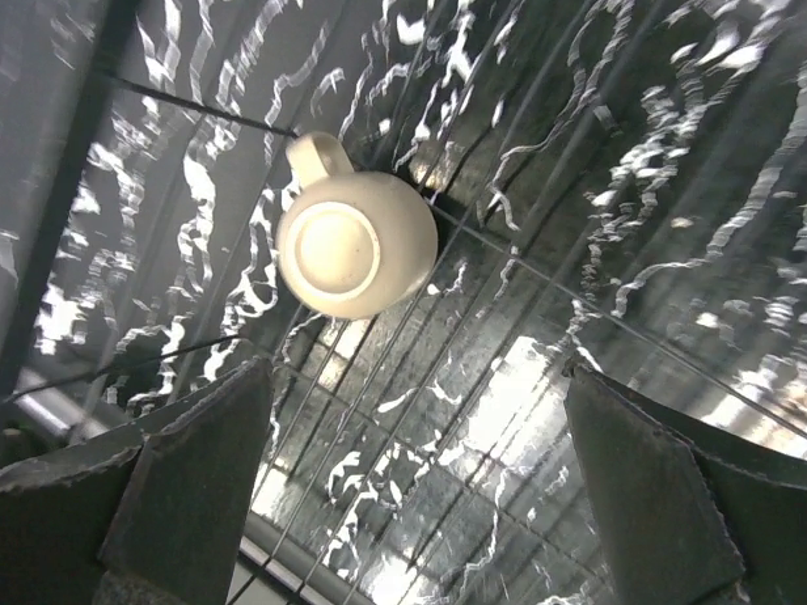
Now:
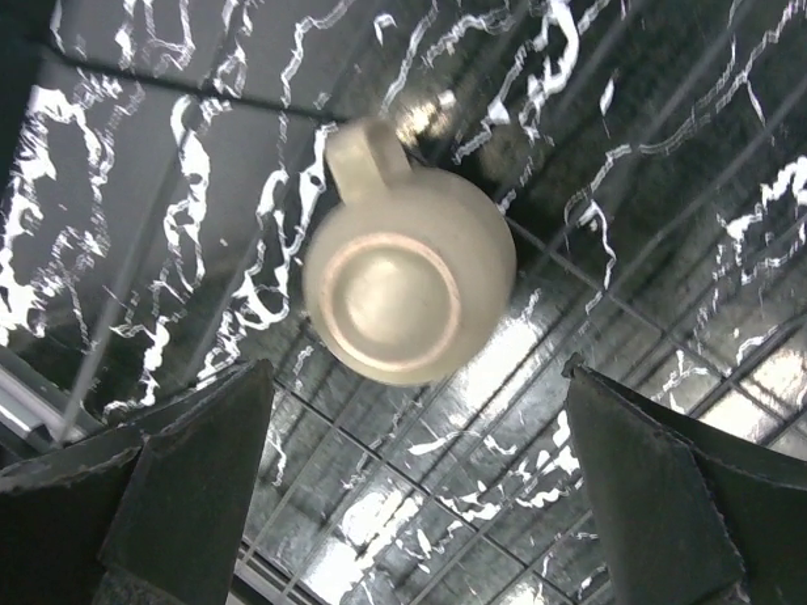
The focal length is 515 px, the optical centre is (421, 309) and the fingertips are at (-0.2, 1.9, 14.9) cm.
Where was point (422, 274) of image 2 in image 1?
[353, 229]
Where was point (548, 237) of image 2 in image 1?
[461, 216]
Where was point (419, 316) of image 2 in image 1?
[354, 259]
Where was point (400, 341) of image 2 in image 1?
[342, 279]
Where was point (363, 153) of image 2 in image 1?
[313, 153]
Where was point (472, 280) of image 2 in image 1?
[389, 232]
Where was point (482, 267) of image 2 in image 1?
[396, 223]
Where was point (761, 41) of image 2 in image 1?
[595, 67]
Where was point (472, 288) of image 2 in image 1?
[390, 238]
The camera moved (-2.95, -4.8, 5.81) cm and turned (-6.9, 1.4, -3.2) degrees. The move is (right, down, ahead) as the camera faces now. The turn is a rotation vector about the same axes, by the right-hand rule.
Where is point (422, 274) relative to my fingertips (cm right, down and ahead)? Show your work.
In image 1: (353, 229)
Lens distortion: small
With the camera's turn undone = (353, 229) rotated by (6.9, -1.4, 3.2) degrees = (345, 159)
Shift in y = 159 - 274 = -115 px
Pixels from centre = 159 - 309 = -150 px
Depth = (focal length * move down - pixels from centre * move ahead) / shift = (515 * (-4.8) - (-150) * 5.81) / (-115) = (-2472 - (-871.5)) / (-115) = -1600.5 / (-115) = 13.9 cm
Right of the camera = (x - centre x) * depth / focal length = (422 - 421) * 13.9 / 515 = 0.0 cm
Down from the camera = (y - centre y) * depth / focal length = (274 - 309) * 13.9 / 515 = -0.9 cm
From the fingertips = (right, down, depth) - fingertips = (0.0, -0.9, 13.9) - (-0.2, 1.9, 14.9) = (0.2, -2.8, -1.0) cm
Between the fingers? no
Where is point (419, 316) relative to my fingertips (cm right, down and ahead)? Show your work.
In image 1: (354, 259)
Lens distortion: small
With the camera's turn undone = (354, 259) rotated by (6.9, -1.4, 3.2) degrees = (344, 191)
Shift in y = 191 - 316 = -125 px
Pixels from centre = 191 - 309 = -118 px
Depth = (focal length * move down - pixels from centre * move ahead) / shift = (515 * (-4.8) - (-118) * 5.81) / (-125) = (-2472 - (-685.58)) / (-125) = -1786.42 / (-125) = 14.3 cm
Right of the camera = (x - centre x) * depth / focal length = (419 - 421) * 14.3 / 515 = -0.1 cm
Down from the camera = (y - centre y) * depth / focal length = (316 - 309) * 14.3 / 515 = 0.2 cm
From the fingertips = (right, down, depth) - fingertips = (-0.1, 0.2, 14.3) - (-0.2, 1.9, 14.9) = (0.1, -1.7, -0.6) cm
Between the fingers? maybe
